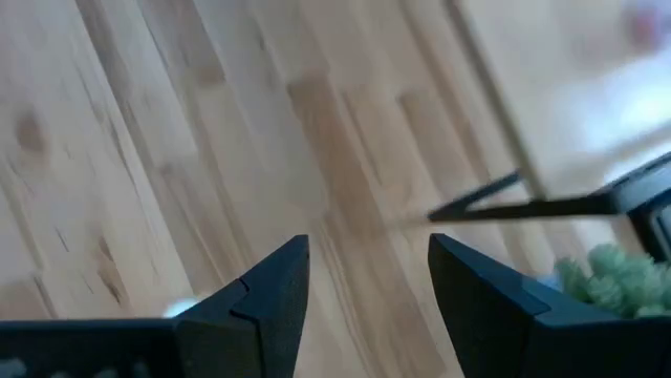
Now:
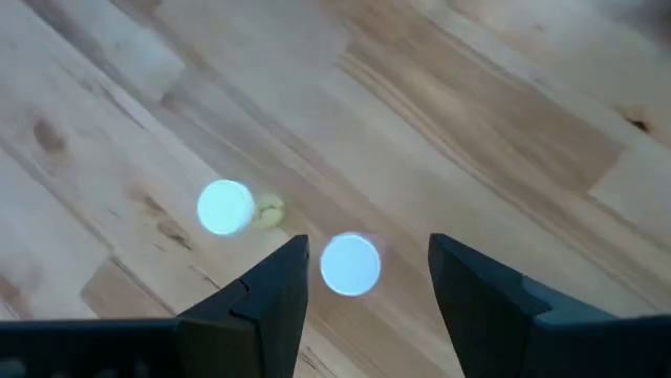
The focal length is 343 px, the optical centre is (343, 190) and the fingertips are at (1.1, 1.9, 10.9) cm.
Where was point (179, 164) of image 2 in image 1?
[147, 227]
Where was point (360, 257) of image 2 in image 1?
out of view
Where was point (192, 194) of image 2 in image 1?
[145, 258]
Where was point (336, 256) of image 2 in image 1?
out of view
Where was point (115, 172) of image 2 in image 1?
[83, 203]
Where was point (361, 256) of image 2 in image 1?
out of view
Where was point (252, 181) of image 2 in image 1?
[201, 271]
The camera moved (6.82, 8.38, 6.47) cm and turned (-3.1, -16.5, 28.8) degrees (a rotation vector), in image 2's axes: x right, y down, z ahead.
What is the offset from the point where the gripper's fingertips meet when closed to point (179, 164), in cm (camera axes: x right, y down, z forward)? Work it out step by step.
Same point in image 1: (147, 227)
Lens distortion: small
Without the rotation = (147, 227) rotated by (3.1, 16.5, -28.8) degrees = (292, 264)
Parallax in x = 292 − 179 = 113 px
Pixels from centre = 292 − 343 = -51 px
Depth = (focal length × move right − pixels from centre × move ahead) ÷ parallax = (343 × 6.82 − (-51) × 6.47) ÷ 113 = (2339.26 − (-329.97)) ÷ 113 = 2669.23 ÷ 113 = 23.6 cm
Right of the camera = (x − centre x) × depth ÷ focal length = (179 − 343) × 23.6 ÷ 343 = -11.3 cm
Down from the camera = (y − centre y) × depth ÷ focal length = (164 − 190) × 23.6 ÷ 343 = -1.8 cm
From the fingertips = (right, down, depth) − fingertips = (-11.3, -1.8, 23.6) − (1.1, 1.9, 10.9) = (-12.4, -3.7, 12.7) cm
Is that point where the fingertips would close? no
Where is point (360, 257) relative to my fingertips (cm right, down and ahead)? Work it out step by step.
Same point in image 1: out of view, so can't triangulate
Depth ≈ 14.8 cm
Right of the camera = (x − centre x) × depth ÷ focal length = (360 − 343) × 14.8 ÷ 343 = 0.7 cm
Down from the camera = (y − centre y) × depth ÷ focal length = (257 − 190) × 14.8 ÷ 343 = 2.9 cm
From the fingertips = (right, down, depth) − fingertips = (0.7, 2.9, 14.8) − (1.1, 1.9, 10.9) = (-0.4, 1.0, 3.9) cm
Is that point where the fingertips would close? no
